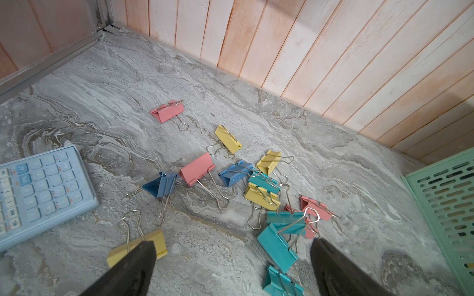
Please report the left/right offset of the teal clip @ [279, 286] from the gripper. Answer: 53 millimetres right
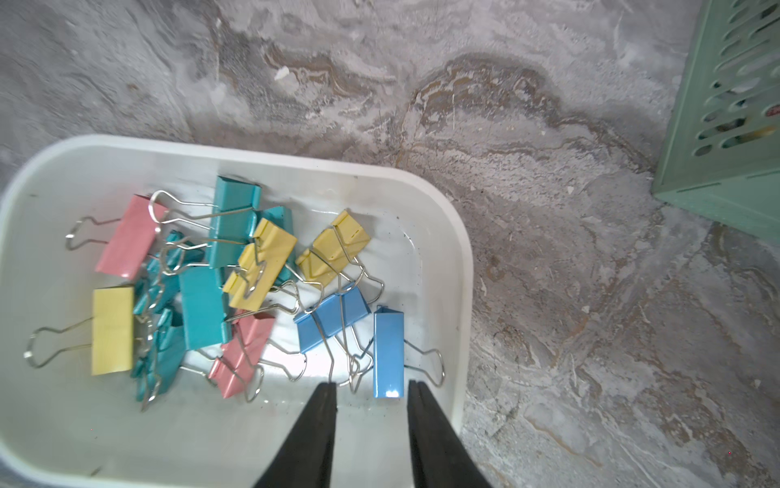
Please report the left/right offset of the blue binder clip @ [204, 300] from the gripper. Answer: 114 millimetres left
